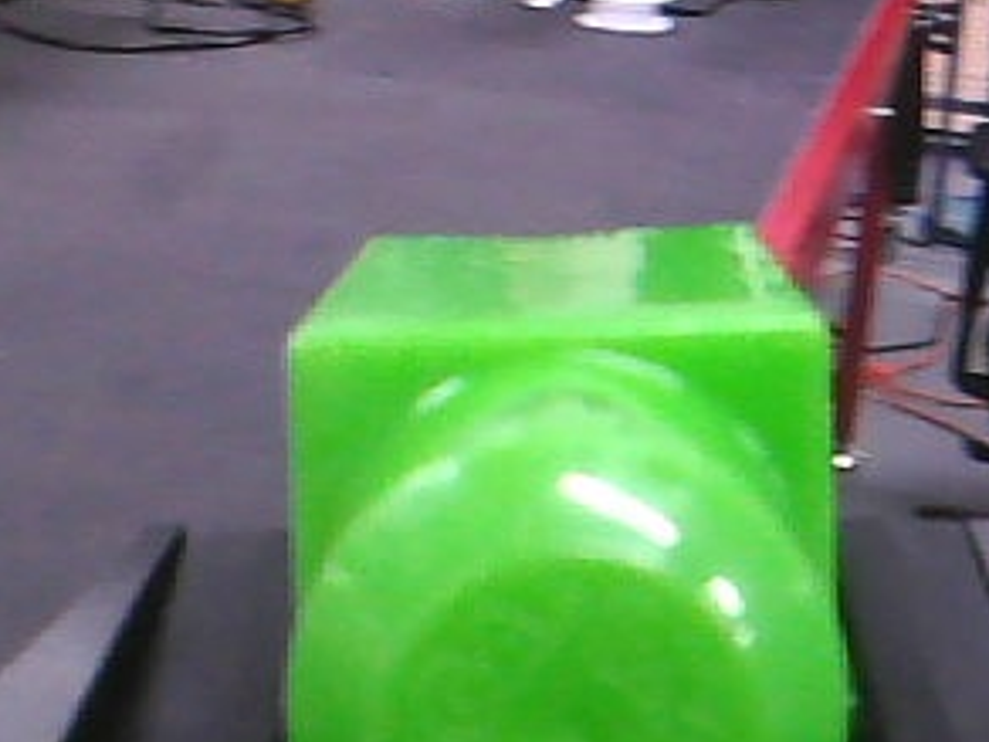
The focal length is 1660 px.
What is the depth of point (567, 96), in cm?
151.6
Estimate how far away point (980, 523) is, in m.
0.11
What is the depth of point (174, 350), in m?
0.94
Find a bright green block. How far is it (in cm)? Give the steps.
Pixel: (570, 699)
Edge pixels: (296, 636), (838, 636)
Size in pixels = 838 - 296 = 542 px
Physical size: about 2.9 cm
Depth = focal length * physical size / size in pixels = 1660 * 2.9 / 542 = 8.9 cm
